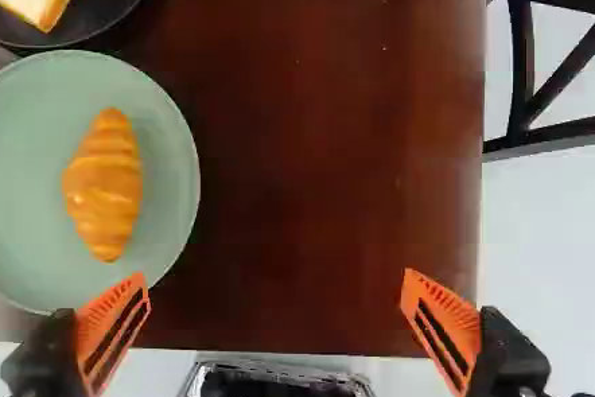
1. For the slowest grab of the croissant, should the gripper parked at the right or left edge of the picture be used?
right
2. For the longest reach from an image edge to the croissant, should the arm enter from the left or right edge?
right
